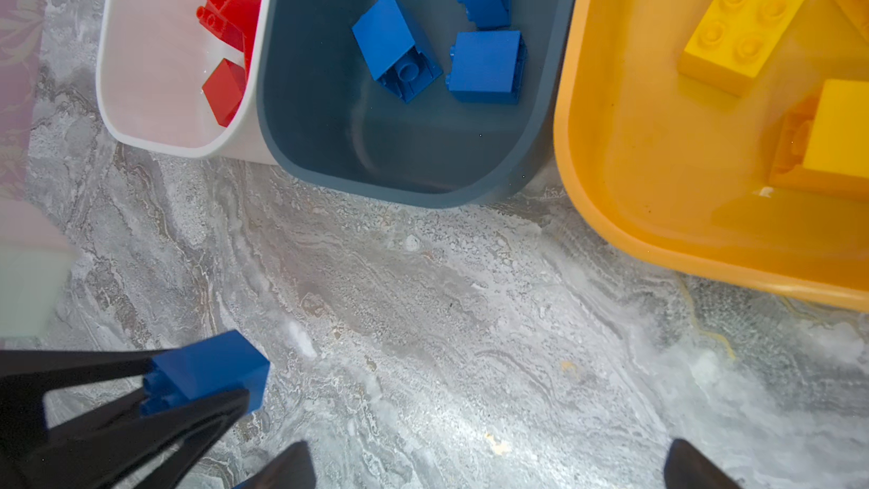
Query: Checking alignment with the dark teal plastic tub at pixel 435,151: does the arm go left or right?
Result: From what I can see, left.
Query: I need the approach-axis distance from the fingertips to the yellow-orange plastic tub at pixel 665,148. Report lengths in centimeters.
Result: Something like 12.1 cm.
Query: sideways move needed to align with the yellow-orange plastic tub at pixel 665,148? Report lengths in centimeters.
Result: Something like 9.2 cm right.
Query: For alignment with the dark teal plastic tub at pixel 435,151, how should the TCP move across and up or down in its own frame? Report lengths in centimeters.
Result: The gripper should go 2.9 cm left and 4.2 cm up.
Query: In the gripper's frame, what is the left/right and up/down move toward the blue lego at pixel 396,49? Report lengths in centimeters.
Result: Aligning the claw with the blue lego at pixel 396,49 in the gripper's own frame takes 4.8 cm left and 9.5 cm up.
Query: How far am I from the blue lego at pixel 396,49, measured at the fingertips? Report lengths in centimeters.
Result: About 19.8 cm straight-line.
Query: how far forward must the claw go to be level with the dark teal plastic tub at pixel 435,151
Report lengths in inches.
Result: 6.7 in.
